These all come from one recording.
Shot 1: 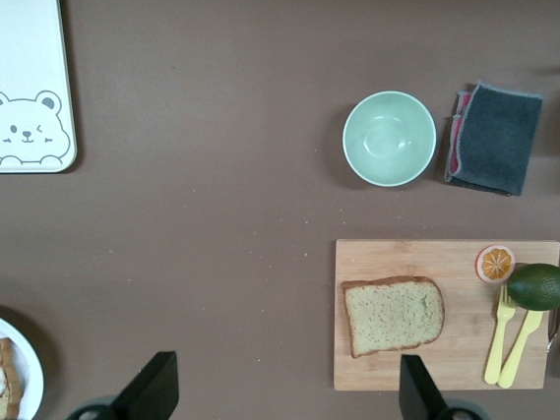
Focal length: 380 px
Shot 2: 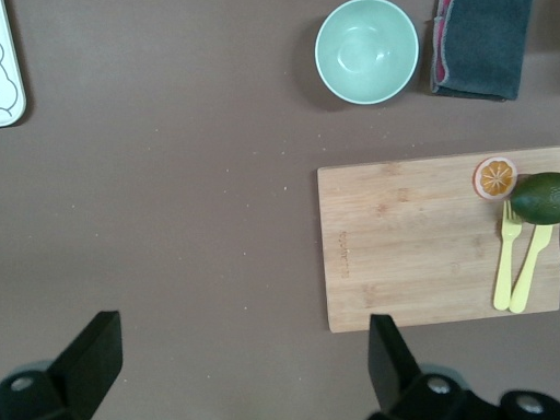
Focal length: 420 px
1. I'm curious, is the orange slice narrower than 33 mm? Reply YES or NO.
NO
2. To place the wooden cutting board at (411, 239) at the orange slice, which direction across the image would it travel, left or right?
right
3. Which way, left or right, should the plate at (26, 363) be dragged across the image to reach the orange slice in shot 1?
right
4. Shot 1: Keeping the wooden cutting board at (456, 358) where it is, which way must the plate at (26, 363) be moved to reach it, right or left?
right
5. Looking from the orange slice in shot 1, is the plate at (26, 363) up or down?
down
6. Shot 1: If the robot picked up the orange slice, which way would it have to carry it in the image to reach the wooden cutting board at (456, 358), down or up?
down
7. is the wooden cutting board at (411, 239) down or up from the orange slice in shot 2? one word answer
down
